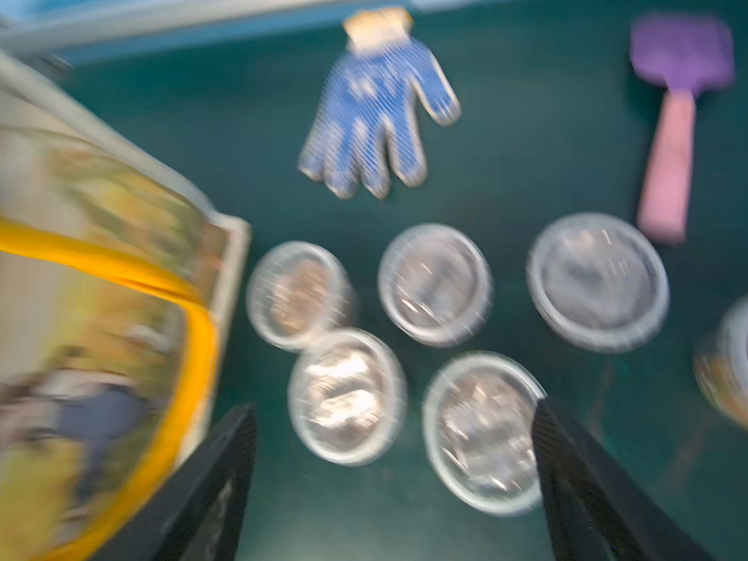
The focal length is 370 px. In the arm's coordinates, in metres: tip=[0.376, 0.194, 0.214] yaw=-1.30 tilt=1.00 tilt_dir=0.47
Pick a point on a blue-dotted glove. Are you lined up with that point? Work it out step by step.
Blue-dotted glove: at (365, 115)
Spot straight below the gripper: (459, 442)
Gap right in the image ~ -0.076 m
Gap up in the image ~ 0.294 m
Image right, in the arm's axes = (cos(yaw), sin(yaw)) = (cos(-1.30), sin(-1.30)) = (0.267, -0.964)
Image up, in the arm's axes = (-sin(yaw), cos(yaw)) = (0.964, 0.267)
Move = gap right * image right + gap up * image up = -0.076 * (0.267, -0.964) + 0.294 * (0.964, 0.267) = (0.263, 0.152) m
Goal = tip + move = (0.376, 0.194) + (0.263, 0.152) = (0.639, 0.346) m
Distance to move = sqrt(0.263**2 + 0.152**2) = 0.304 m
Lined up (within 0.02 m)? 0.304 >= 0.02, so no
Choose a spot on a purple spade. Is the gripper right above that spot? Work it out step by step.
Purple spade: at (681, 54)
Spot straight below the gripper: (459, 442)
Gap right in the image ~ 0.212 m
Gap up in the image ~ 0.273 m
Image right, in the arm's axes = (cos(yaw), sin(yaw)) = (cos(-1.30), sin(-1.30)) = (0.267, -0.964)
Image up, in the arm's axes = (-sin(yaw), cos(yaw)) = (0.964, 0.267)
Move = gap right * image right + gap up * image up = 0.212 * (0.267, -0.964) + 0.273 * (0.964, 0.267) = (0.320, -0.131) m
Goal = tip + move = (0.376, 0.194) + (0.320, -0.131) = (0.696, 0.063) m
Distance to move = sqrt(0.320**2 + (-0.131)**2) = 0.346 m
Lined up (within 0.02 m)? 0.346 >= 0.02, so no
